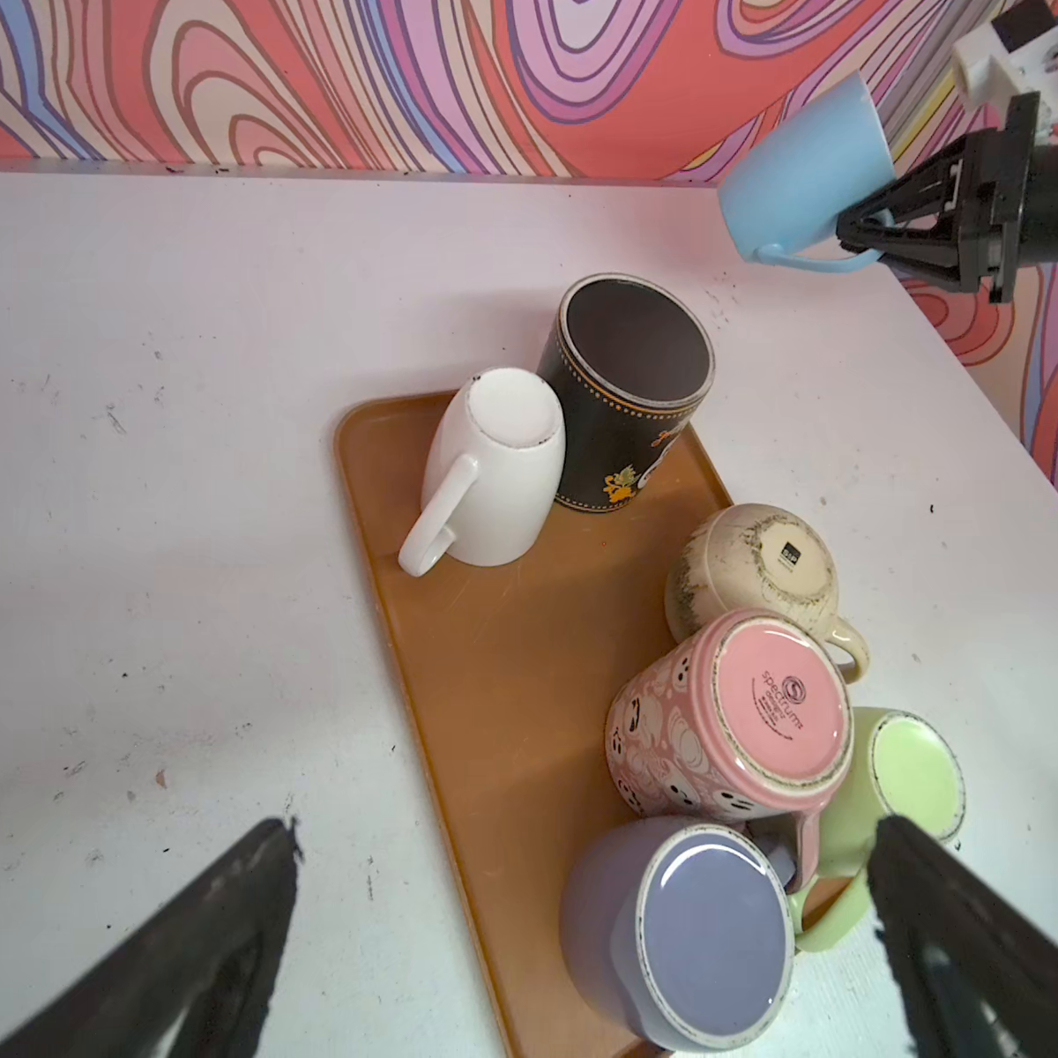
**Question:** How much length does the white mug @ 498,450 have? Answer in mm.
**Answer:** From one end to the other, the white mug @ 498,450 is roughly 116 millimeters.

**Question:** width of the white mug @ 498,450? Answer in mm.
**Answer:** A gripper closing on the white mug @ 498,450 needs an opening of about 72 millimeters.

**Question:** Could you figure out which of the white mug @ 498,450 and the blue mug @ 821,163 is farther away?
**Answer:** In terms of distance to the camera, between the white mug @ 498,450 and the blue mug @ 821,163 the larger belongs to the blue mug.

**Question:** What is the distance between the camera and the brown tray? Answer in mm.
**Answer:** The brown tray appears at a camera distance of 363 millimeters.

